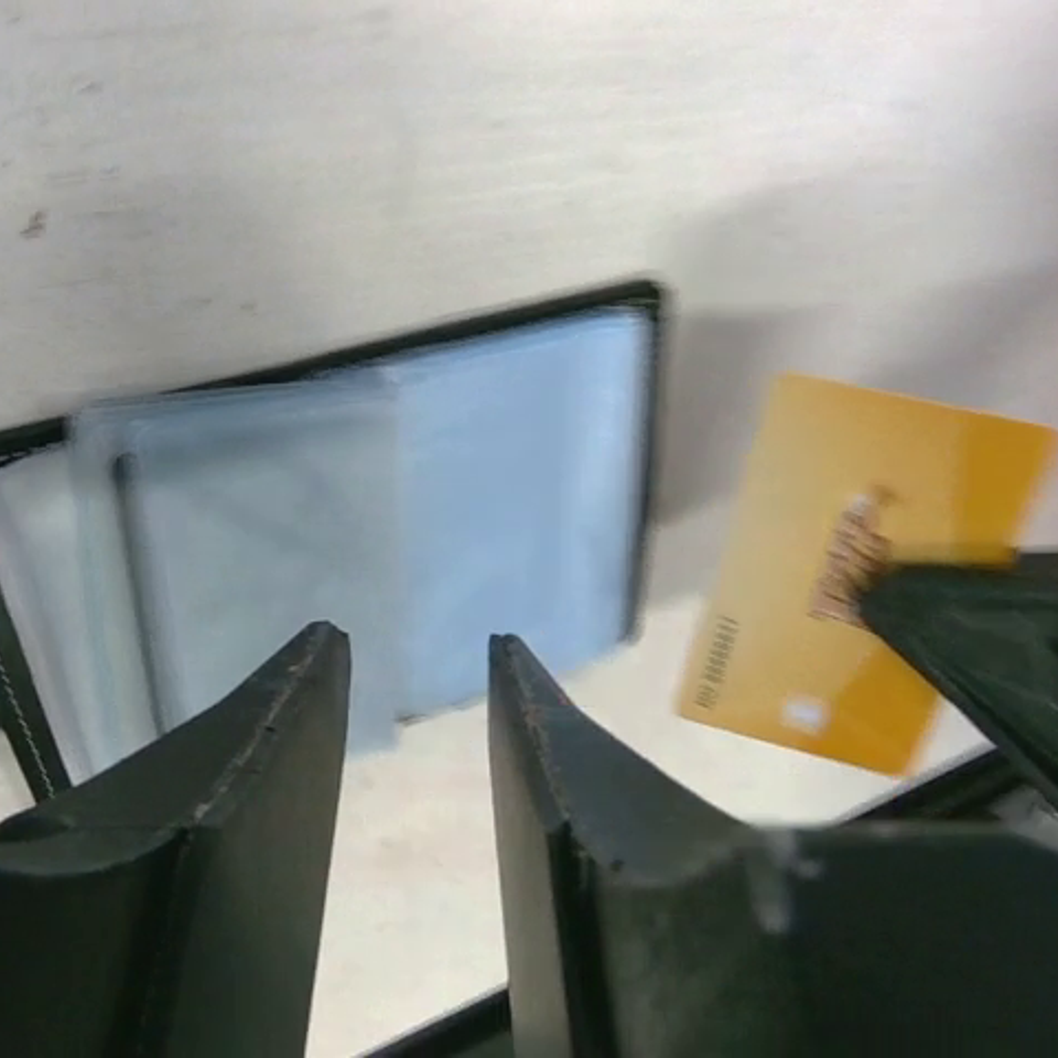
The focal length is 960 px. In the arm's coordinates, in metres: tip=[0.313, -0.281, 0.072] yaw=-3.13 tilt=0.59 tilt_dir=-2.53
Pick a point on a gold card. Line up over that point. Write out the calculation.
Gold card: at (862, 560)
Where the gripper would land: (291, 497)
Error right in the image ~ 0.100 m
Error up in the image ~ -0.013 m
Image right, in the arm's axes = (cos(yaw), sin(yaw)) = (cos(-3.13), sin(-3.13)) = (-1.000, -0.012)
Image up, in the arm's axes = (-sin(yaw), cos(yaw)) = (0.012, -1.000)
Move = error right * image right + error up * image up = 0.100 * (-1.000, -0.012) + (-0.013) * (0.012, -1.000) = (-0.100, 0.012) m
Target = tip + move = (0.313, -0.281) + (-0.100, 0.012) = (0.213, -0.269) m
Length of the move = sqrt((-0.100)**2 + 0.012**2) = 0.101 m
Lined up before the move (within 0.02 m)? 0.101 >= 0.02, so no
